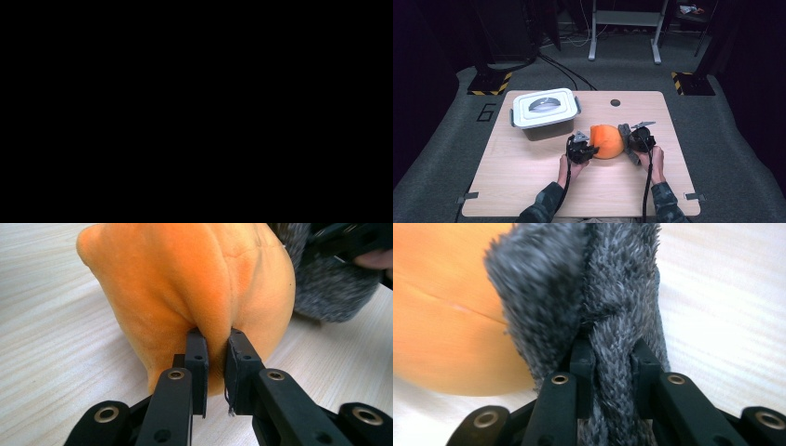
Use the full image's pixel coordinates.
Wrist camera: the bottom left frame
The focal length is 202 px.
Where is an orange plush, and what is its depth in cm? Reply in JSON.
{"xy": [185, 282], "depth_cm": 8.5}
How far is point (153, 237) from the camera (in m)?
0.083
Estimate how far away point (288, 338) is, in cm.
20.5
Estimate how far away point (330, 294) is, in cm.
17.6
